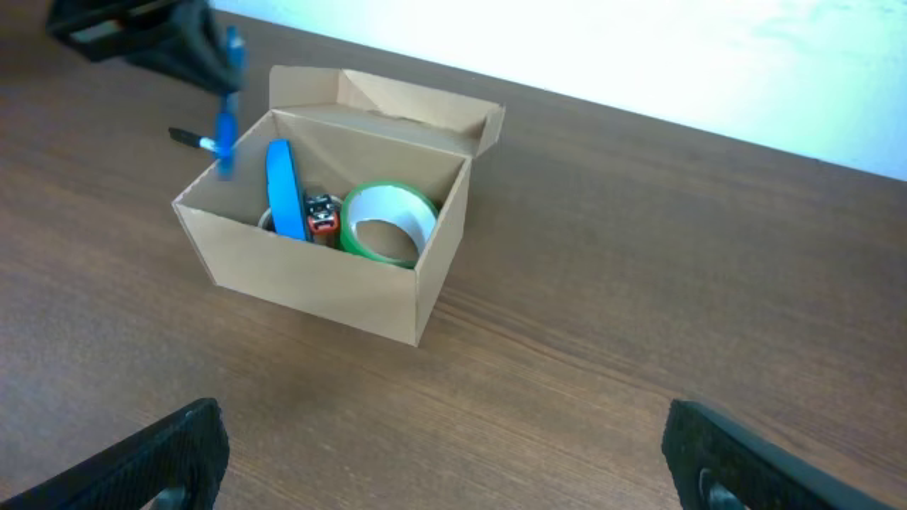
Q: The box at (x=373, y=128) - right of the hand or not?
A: No.
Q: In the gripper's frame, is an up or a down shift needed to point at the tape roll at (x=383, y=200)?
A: down
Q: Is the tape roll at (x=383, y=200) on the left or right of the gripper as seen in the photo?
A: left
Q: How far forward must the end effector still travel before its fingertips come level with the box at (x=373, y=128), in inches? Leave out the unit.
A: 14.6
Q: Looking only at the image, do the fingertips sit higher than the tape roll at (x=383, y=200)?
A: No.
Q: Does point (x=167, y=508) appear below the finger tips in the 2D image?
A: Yes.
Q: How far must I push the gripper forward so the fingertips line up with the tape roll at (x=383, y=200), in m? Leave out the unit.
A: 0.326
